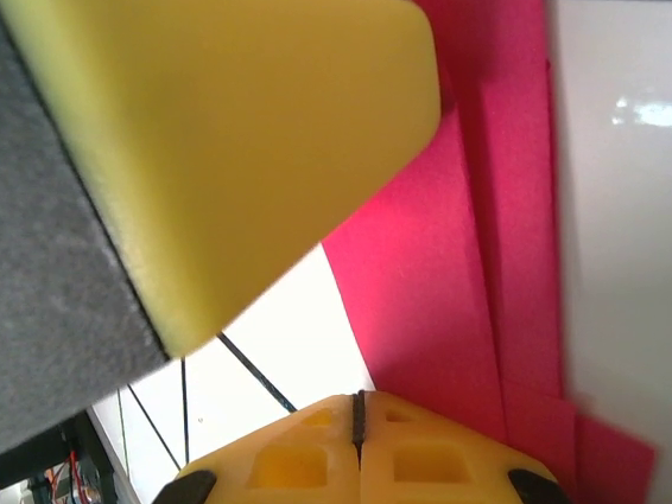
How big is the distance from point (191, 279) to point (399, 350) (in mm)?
54

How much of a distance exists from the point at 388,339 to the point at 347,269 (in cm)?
1.5

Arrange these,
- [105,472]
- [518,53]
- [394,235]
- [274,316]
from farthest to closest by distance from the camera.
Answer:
[105,472], [274,316], [394,235], [518,53]

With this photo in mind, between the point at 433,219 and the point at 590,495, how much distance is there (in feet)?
0.148

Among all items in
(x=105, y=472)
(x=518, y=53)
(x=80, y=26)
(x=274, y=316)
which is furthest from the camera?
(x=105, y=472)

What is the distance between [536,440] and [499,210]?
3.5 cm

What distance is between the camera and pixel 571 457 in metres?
0.065

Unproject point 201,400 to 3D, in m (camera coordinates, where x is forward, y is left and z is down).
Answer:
(0.178, 0.051, 0.056)

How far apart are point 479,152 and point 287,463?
0.054 metres

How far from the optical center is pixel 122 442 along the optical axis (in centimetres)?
31.4

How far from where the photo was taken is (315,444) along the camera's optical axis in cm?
7.1

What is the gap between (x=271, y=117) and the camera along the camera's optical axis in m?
0.040

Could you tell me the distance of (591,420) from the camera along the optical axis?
6.2cm

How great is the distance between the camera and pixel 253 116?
1.53 inches

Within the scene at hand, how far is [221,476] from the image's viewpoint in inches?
2.49

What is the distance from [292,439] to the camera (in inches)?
2.84

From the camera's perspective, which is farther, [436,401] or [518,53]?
[436,401]

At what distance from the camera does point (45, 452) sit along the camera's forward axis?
400 mm

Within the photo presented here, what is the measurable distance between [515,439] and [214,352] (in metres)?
0.111

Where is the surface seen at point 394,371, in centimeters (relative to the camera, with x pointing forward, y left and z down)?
(8.7, -1.1, 2.2)

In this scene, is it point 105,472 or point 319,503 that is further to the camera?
point 105,472

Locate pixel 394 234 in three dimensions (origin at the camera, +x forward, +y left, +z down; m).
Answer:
(0.079, -0.010, -0.003)
